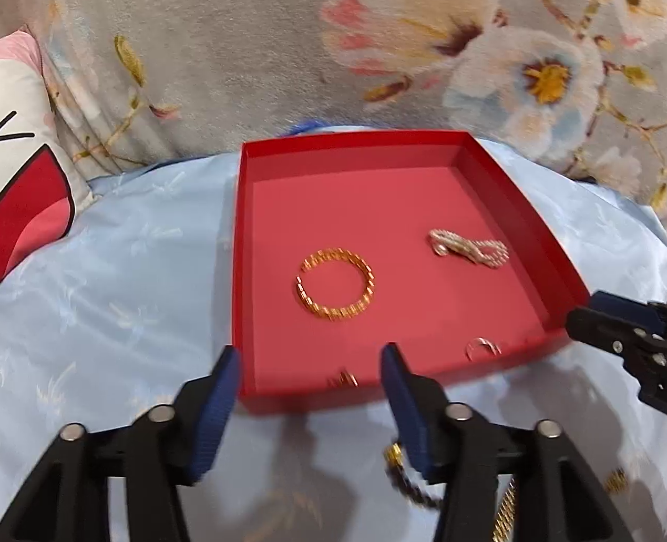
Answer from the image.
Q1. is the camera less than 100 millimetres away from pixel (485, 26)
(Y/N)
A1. N

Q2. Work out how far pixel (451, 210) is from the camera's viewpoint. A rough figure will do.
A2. 301 millimetres

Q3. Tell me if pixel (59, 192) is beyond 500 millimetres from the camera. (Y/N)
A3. N

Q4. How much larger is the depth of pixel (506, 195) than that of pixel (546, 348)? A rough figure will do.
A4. 86 millimetres

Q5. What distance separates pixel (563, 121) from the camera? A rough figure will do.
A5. 305 millimetres

